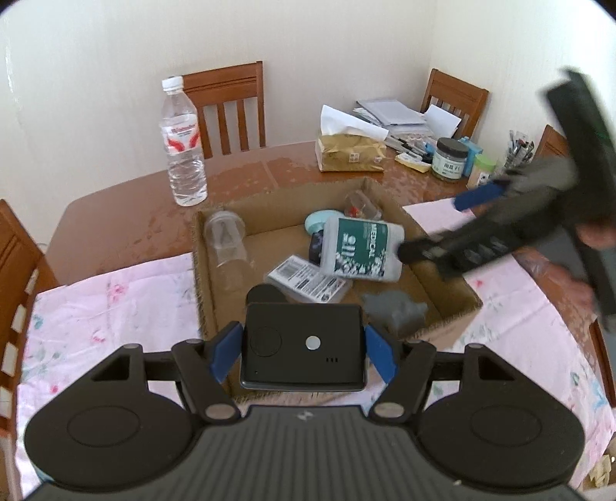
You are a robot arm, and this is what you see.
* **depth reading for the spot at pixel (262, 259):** 36 centimeters
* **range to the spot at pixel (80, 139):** 88 centimeters
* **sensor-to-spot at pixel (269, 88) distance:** 110 centimeters
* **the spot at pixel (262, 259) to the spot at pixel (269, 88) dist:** 105 centimeters
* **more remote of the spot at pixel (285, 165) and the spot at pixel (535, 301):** the spot at pixel (285, 165)
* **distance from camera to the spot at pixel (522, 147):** 40 centimeters
